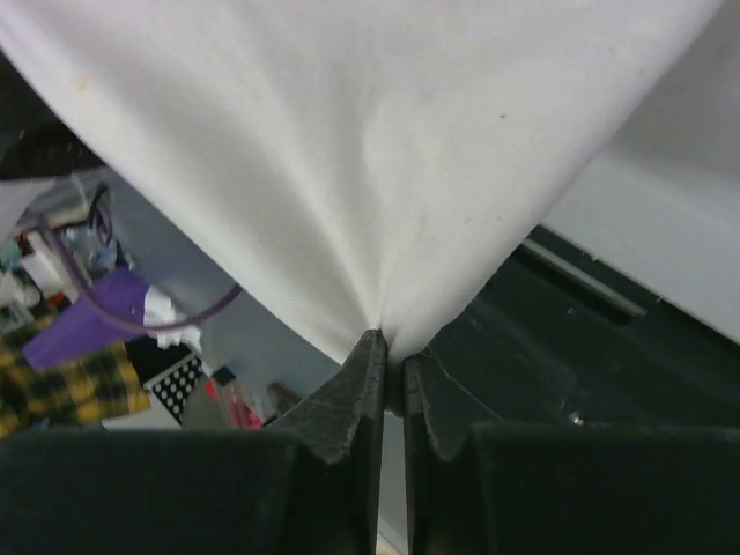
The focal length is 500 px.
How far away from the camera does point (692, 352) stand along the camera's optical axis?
0.212 m

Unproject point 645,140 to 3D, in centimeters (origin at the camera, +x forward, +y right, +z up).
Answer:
(18.2, 10.5, 5.2)

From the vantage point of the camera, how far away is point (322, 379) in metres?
0.527

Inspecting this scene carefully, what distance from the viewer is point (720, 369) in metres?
0.206

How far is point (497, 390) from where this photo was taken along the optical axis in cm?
32.0

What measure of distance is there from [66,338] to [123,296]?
0.382ft

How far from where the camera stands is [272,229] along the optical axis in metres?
0.151

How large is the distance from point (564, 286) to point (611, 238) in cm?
4.0

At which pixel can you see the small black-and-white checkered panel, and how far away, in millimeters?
(178, 377), 1331 millimeters

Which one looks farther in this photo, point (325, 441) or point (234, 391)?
point (234, 391)

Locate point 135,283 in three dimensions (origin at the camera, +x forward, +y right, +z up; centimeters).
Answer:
(85.7, -38.7, -1.1)

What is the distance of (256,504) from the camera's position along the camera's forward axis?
34 mm

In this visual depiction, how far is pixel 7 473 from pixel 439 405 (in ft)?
0.214

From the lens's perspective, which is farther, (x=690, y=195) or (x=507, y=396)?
(x=507, y=396)

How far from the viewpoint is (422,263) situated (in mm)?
128

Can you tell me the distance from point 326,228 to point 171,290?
680 millimetres

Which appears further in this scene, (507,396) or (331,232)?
(507,396)

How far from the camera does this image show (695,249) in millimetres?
189
